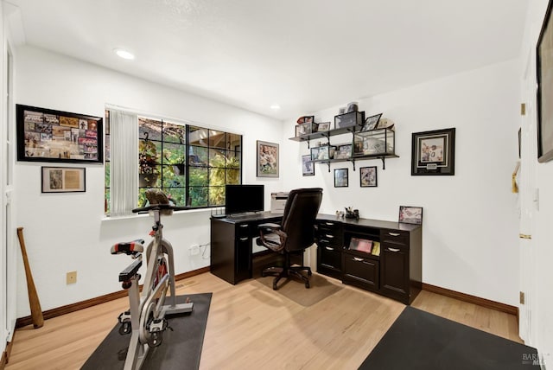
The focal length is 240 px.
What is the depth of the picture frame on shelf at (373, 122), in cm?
327.0
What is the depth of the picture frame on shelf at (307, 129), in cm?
389.1
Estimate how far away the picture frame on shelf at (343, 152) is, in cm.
359.6
